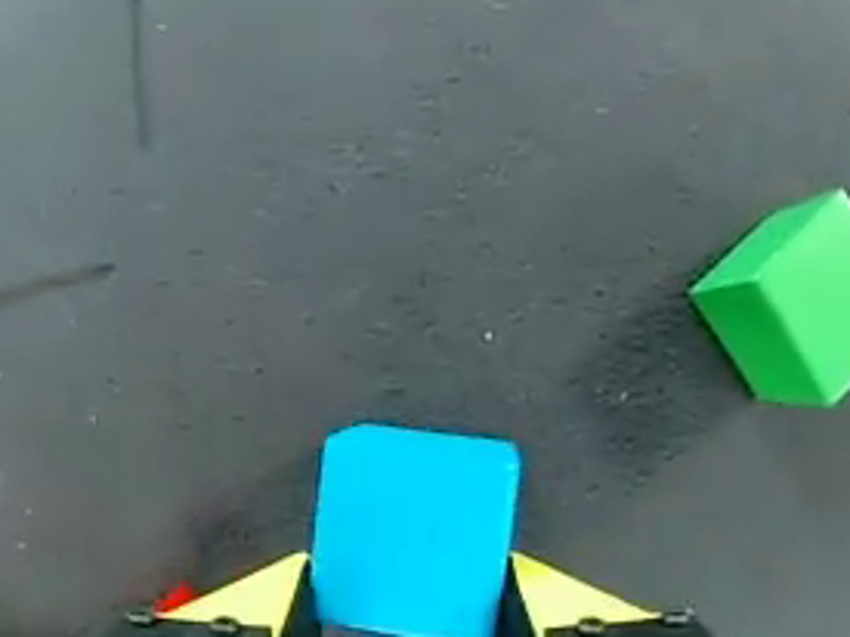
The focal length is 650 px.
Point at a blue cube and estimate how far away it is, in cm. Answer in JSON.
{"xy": [415, 505], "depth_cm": 9.9}
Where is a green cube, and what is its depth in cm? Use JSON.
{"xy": [805, 301], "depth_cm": 9.9}
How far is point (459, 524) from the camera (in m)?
0.10
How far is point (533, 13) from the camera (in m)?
0.13
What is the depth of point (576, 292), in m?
0.13
